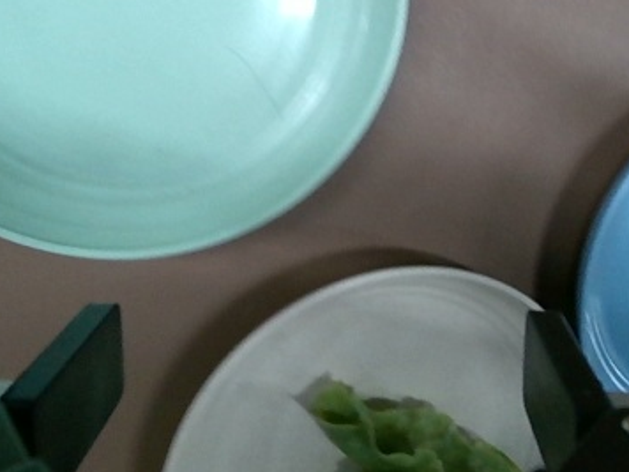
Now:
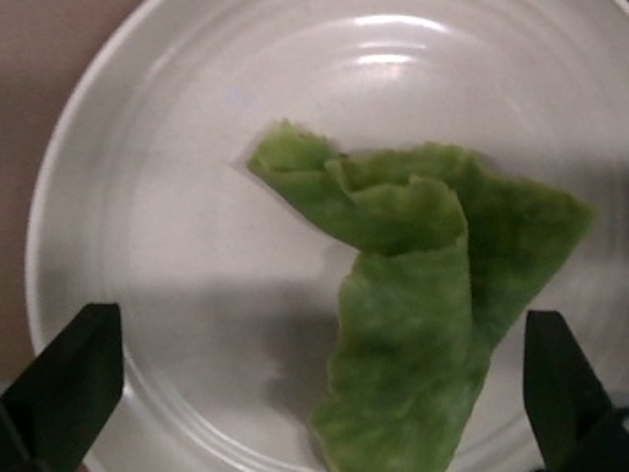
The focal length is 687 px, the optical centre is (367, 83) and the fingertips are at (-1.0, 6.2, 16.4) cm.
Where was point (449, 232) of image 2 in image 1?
out of view
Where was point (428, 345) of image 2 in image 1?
out of view
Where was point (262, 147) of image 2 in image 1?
[320, 395]
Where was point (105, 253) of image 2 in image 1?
[203, 450]
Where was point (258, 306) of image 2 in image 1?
out of view
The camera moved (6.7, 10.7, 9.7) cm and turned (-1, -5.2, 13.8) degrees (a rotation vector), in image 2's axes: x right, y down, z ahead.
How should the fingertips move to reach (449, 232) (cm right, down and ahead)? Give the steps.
Same point in image 1: out of view, so can't triangulate
Estimated depth ≈ 17.8 cm
Right of the camera = (x - centre x) * depth / focal length = (449 - 367) * 17.8 / 687 = 2.1 cm
Down from the camera = (y - centre y) * depth / focal length = (232 - 83) * 17.8 / 687 = 3.9 cm
Offset = (right, down, depth) - fingertips = (2.1, 3.9, 17.8) - (-1.0, 6.2, 16.4) = (3.1, -2.3, 1.4) cm
Between the fingers? no
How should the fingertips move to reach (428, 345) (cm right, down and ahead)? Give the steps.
Same point in image 1: out of view, so can't triangulate
Estimated depth ≈ 18.8 cm
Right of the camera = (x - centre x) * depth / focal length = (428 - 367) * 18.8 / 687 = 1.7 cm
Down from the camera = (y - centre y) * depth / focal length = (345 - 83) * 18.8 / 687 = 7.2 cm
Offset = (right, down, depth) - fingertips = (1.7, 7.2, 18.8) - (-1.0, 6.2, 16.4) = (2.7, 1.0, 2.4) cm
Between the fingers? no
